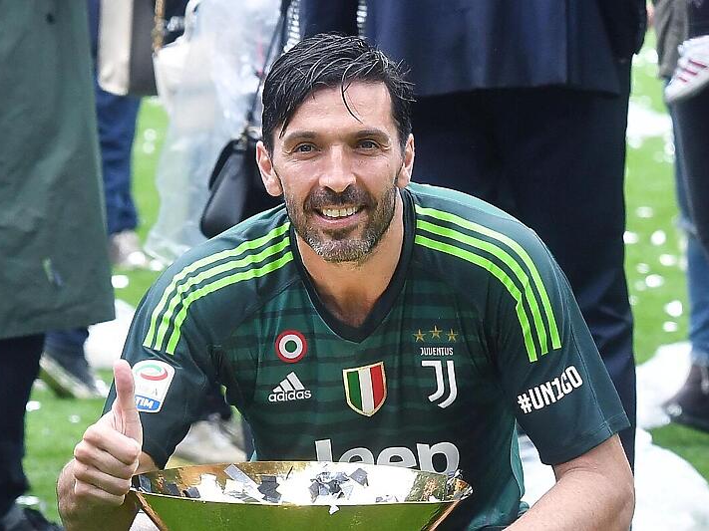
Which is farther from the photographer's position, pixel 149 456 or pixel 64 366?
pixel 64 366

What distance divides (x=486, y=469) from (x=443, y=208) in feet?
1.63

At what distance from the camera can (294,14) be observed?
6.76 metres

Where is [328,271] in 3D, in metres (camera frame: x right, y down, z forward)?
(-0.05, 0.01, 5.04)

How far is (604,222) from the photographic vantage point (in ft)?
20.3

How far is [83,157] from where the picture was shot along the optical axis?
265 inches

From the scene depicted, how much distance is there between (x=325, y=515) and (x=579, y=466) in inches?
28.6

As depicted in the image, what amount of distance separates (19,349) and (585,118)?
1.52m

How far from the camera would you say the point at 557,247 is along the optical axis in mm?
6197

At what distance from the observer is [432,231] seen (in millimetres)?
5075

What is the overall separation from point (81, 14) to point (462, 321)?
2.03 meters

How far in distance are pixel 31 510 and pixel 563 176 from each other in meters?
1.66

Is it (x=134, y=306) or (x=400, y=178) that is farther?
(x=134, y=306)

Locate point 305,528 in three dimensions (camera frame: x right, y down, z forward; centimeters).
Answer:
(-7, 39, 429)

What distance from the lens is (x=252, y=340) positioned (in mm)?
5070

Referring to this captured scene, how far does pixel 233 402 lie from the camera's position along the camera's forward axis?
5292 mm

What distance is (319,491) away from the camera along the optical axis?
470 cm

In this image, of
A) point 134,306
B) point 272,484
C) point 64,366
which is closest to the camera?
point 272,484

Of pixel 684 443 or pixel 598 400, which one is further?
pixel 684 443

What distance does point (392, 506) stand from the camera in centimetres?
426

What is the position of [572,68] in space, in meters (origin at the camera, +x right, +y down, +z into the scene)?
(0.45, -0.41, 5.87)

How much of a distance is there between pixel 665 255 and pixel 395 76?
8749 millimetres

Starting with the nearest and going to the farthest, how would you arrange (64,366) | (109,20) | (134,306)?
(109,20), (64,366), (134,306)
